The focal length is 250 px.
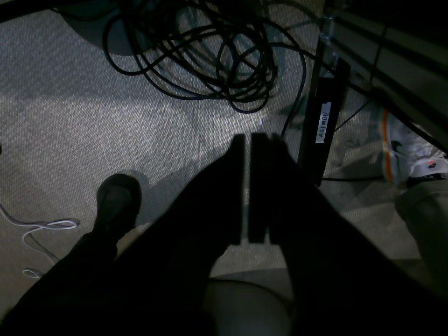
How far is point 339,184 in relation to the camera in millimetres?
769

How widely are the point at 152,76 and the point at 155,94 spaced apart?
0.149ft

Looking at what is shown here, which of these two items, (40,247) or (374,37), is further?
(40,247)

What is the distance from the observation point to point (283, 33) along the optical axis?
554mm

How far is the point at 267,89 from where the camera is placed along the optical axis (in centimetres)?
62.5

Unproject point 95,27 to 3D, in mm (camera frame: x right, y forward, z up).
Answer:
(-274, 593, 306)

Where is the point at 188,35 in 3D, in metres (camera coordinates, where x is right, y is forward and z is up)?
(-0.077, 0.582, 0.295)

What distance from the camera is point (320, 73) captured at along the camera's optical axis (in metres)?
0.534

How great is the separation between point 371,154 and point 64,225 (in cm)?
110.0

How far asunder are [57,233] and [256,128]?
2.904 ft

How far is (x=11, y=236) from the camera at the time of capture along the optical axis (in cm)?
110.1

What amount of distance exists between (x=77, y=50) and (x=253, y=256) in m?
0.911

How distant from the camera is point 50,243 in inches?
43.20

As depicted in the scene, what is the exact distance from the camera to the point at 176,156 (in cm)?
78.0

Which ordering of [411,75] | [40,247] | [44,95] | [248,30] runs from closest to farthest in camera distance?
[411,75]
[248,30]
[44,95]
[40,247]

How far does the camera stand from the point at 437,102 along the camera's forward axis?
0.191m

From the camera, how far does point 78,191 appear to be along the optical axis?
0.914 metres

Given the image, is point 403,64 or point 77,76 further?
point 77,76

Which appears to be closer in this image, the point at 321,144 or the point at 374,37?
the point at 374,37

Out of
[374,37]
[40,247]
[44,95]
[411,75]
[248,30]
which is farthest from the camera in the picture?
[40,247]

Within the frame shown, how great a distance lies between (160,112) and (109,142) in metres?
0.193

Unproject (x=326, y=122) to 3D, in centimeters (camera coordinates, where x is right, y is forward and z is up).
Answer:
(25.3, 59.5, 11.2)

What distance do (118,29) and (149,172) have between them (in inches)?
15.65
